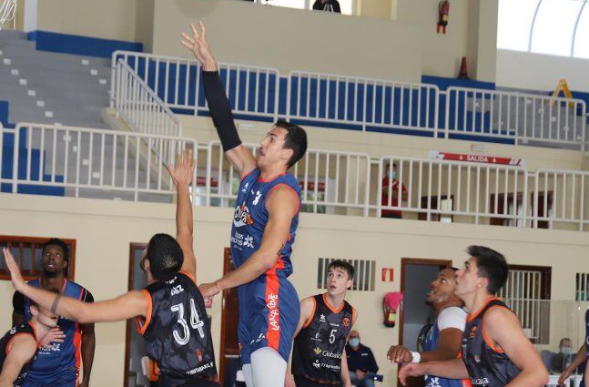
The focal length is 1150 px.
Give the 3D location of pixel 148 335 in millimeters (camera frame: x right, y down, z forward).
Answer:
(-733, 715, 5793)

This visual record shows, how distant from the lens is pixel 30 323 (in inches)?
295

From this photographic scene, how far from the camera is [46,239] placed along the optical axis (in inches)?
663

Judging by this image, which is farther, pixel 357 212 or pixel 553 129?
pixel 553 129

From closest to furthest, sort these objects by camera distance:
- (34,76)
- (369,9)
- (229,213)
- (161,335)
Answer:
1. (161,335)
2. (229,213)
3. (34,76)
4. (369,9)

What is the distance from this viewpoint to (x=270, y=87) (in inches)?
900

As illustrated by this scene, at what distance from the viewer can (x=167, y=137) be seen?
17.8m

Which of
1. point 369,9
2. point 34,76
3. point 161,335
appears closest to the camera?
point 161,335

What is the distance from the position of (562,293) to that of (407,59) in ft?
26.3

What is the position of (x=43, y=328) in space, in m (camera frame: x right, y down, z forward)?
(-1.61, 0.87, 7.41)

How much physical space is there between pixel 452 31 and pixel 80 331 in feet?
68.5

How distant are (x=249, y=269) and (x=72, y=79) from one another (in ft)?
57.5

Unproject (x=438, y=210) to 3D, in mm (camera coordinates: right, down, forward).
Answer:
(2338, 281, 18676)

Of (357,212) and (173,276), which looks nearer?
(173,276)

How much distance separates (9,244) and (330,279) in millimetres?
8964

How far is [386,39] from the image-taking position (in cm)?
2584

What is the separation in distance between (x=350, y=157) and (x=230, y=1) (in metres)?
6.24

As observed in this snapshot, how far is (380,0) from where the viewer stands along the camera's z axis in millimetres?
28238

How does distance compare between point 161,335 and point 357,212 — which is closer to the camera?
point 161,335

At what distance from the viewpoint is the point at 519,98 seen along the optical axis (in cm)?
2586

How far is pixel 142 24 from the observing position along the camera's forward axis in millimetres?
24840

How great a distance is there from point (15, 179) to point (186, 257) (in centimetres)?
1069

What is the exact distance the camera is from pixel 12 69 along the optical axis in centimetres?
2283
